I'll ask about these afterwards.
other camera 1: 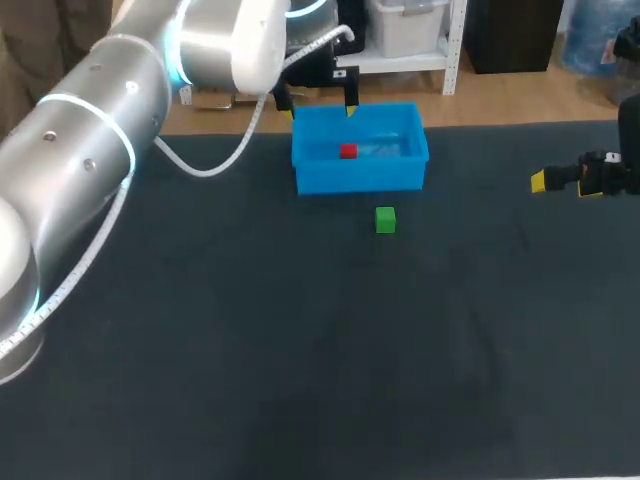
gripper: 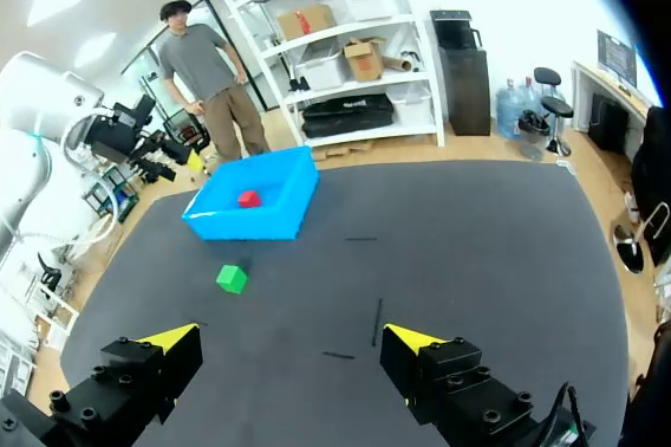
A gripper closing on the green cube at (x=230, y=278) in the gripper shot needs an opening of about 1.8 inches.
